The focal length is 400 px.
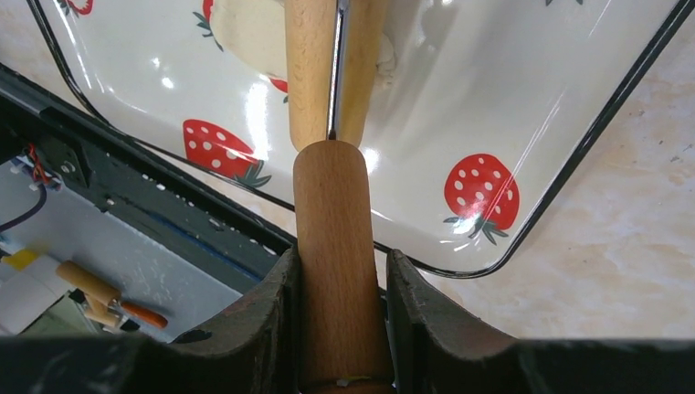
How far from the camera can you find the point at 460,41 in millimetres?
181

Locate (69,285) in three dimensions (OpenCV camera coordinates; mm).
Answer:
(-500, 160, 722)

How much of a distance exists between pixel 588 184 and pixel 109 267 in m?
0.67

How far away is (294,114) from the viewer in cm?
19.0

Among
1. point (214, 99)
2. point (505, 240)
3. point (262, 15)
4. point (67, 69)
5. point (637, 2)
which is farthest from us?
point (67, 69)

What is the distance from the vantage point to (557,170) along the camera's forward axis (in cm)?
20.1

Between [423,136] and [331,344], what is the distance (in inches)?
5.75

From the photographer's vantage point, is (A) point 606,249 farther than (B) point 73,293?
No

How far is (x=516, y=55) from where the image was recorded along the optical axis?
0.17m

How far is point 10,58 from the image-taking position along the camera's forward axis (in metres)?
0.36

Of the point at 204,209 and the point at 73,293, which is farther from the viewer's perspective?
the point at 73,293

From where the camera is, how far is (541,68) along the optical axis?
0.566 ft

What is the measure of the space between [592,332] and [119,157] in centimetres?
44.2

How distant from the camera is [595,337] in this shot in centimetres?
27.1

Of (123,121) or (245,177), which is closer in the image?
(245,177)

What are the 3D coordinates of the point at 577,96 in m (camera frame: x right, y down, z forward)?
(0.104, -0.045, 0.174)

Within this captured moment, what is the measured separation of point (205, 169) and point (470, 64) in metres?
0.24

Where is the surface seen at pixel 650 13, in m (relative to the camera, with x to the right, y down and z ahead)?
(0.114, -0.069, 0.143)

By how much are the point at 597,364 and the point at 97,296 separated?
2.579 feet

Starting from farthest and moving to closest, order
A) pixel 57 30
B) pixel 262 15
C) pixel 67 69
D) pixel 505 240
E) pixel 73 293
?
pixel 73 293 → pixel 67 69 → pixel 57 30 → pixel 505 240 → pixel 262 15

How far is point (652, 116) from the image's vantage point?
16.6 centimetres

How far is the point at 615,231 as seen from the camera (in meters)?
0.21
